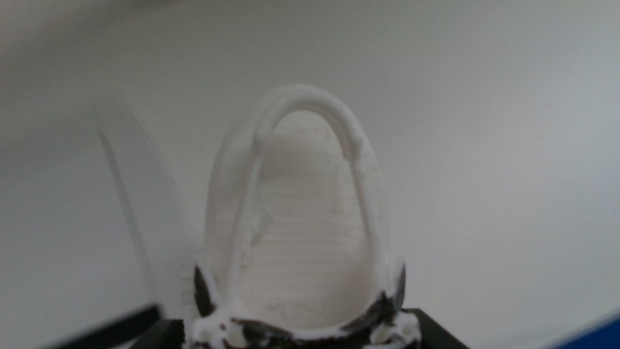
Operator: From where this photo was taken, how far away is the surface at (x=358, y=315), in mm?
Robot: The surface at (x=358, y=315) sits about 105mm away.
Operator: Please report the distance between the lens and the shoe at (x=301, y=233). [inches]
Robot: About 7.6in.
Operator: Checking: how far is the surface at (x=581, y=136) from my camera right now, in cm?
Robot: That's 20.8cm.
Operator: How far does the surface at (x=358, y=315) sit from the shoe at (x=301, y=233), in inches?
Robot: About 3.6in apart.
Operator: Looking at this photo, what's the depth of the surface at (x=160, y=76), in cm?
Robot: Roughly 23.7cm from the viewpoint.
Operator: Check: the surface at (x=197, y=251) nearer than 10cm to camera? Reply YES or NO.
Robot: NO.
